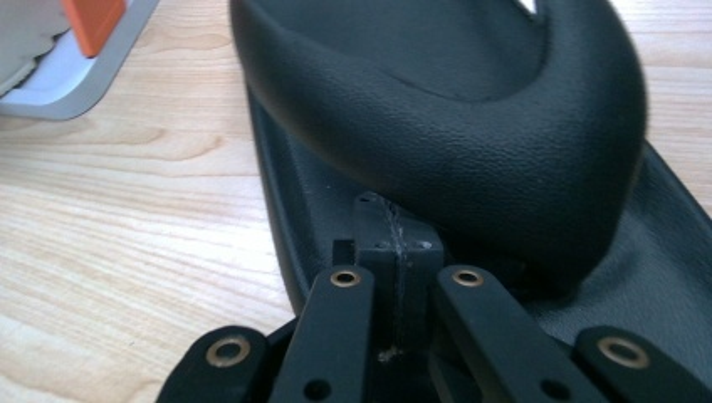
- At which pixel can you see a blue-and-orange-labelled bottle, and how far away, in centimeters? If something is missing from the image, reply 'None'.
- None
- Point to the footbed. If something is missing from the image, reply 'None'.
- column 309, row 192
